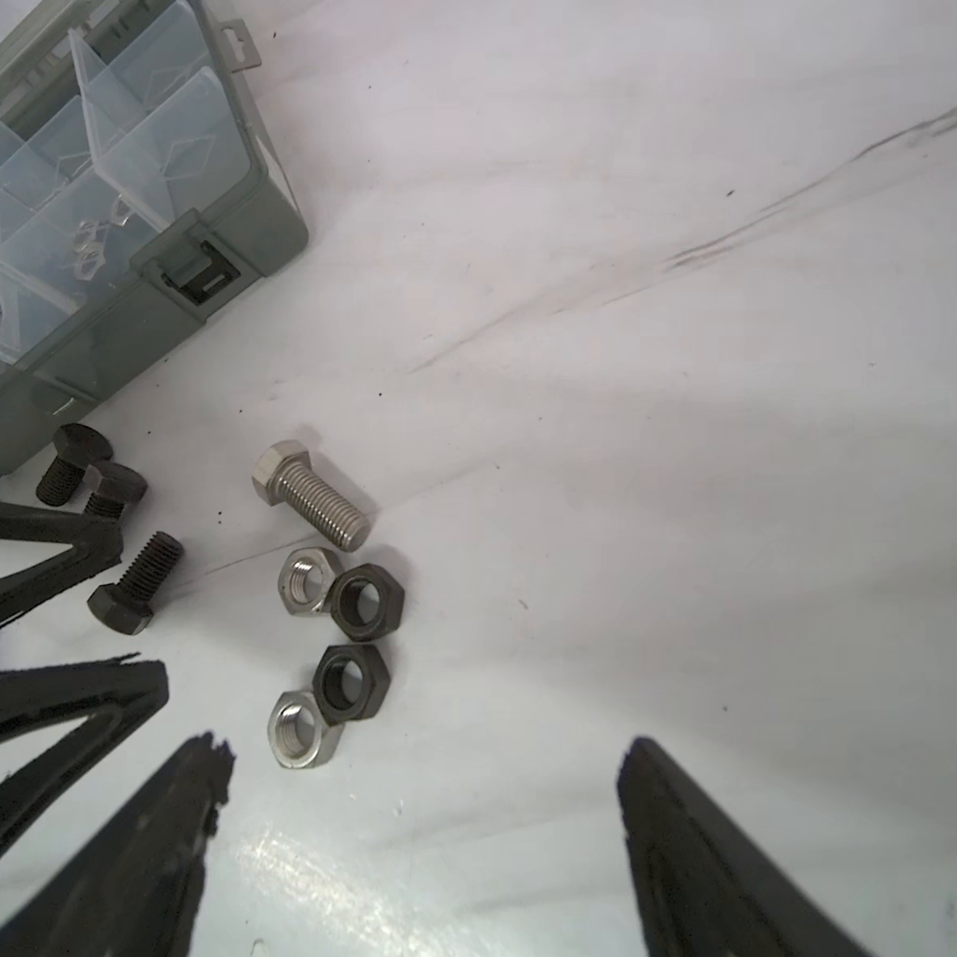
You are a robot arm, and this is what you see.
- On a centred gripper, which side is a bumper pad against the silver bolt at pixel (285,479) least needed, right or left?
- right
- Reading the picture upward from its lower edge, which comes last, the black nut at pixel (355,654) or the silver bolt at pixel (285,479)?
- the silver bolt
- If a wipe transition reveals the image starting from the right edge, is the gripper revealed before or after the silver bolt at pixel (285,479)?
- before
